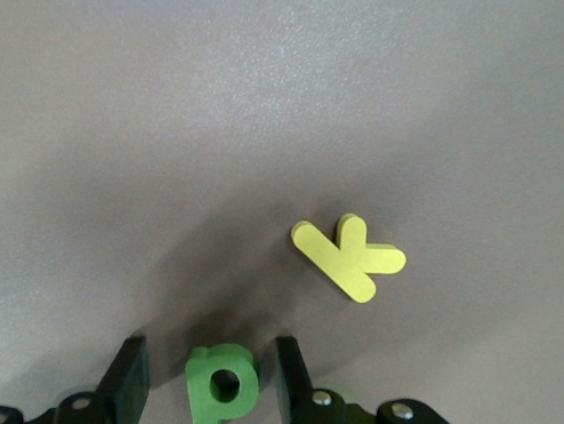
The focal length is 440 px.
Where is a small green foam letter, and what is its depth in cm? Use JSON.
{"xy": [222, 374], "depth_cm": 15.4}
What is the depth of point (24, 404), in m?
0.156
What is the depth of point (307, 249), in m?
0.141
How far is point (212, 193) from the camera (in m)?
0.146
